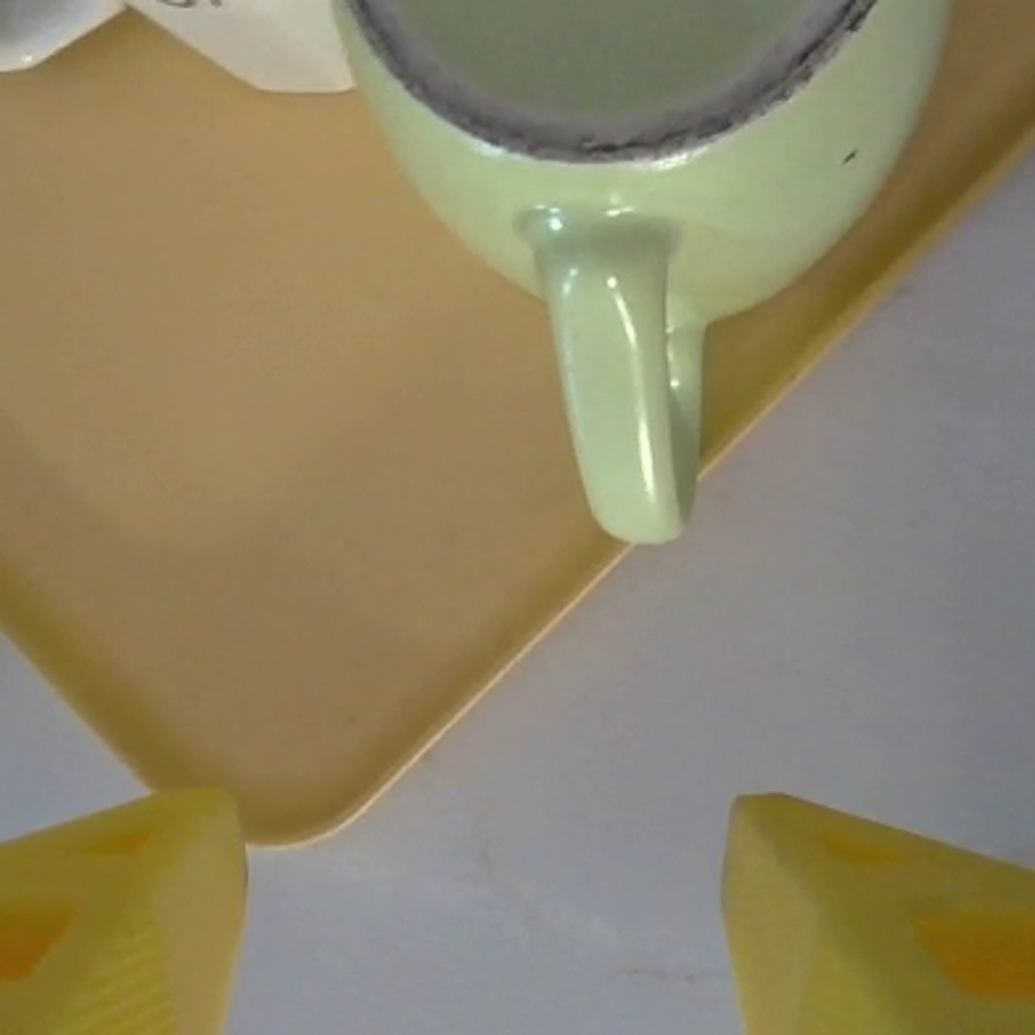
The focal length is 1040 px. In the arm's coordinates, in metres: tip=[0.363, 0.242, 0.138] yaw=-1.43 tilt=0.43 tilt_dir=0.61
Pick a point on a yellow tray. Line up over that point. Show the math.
Yellow tray: at (125, 312)
Spot straight below the gripper: (598, 592)
Gap right in the picture ≈ -0.104 m
Gap up in the picture ≈ 0.056 m
Picture right, in the arm's axes = (cos(yaw), sin(yaw)) = (cos(-1.43), sin(-1.43)) = (0.140, -0.990)
Picture up, in the arm's axes = (-sin(yaw), cos(yaw)) = (0.990, 0.140)
Move = gap right × picture right + gap up × picture up = -0.104 × (0.140, -0.990) + 0.056 × (0.990, 0.140) = (0.041, 0.111) m
Goal = tip + move = (0.363, 0.242) + (0.041, 0.111) = (0.404, 0.353) m
Length of the move = √(0.041² + 0.111²) = 0.118 m
Lined up before moving (within 0.02 m)? 0.118 ≥ 0.02, so no
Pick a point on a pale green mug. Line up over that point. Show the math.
Pale green mug: at (642, 54)
Spot straight below the gripper: (598, 592)
Gap right in the picture ≈ 0.011 m
Gap up in the picture ≈ 0.073 m
Picture right, in the arm's axes = (cos(yaw), sin(yaw)) = (cos(-1.43), sin(-1.43)) = (0.140, -0.990)
Picture up, in the arm's axes = (-sin(yaw), cos(yaw)) = (0.990, 0.140)
Move = gap right × picture right + gap up × picture up = 0.011 × (0.140, -0.990) + 0.073 × (0.990, 0.140) = (0.074, -0.001) m
Goal = tip + move = (0.363, 0.242) + (0.074, -0.001) = (0.437, 0.241) m
Length of the move = √(0.074² + (-0.001)²) = 0.074 m
Lined up before moving (within 0.02 m)? 0.074 ≥ 0.02, so no
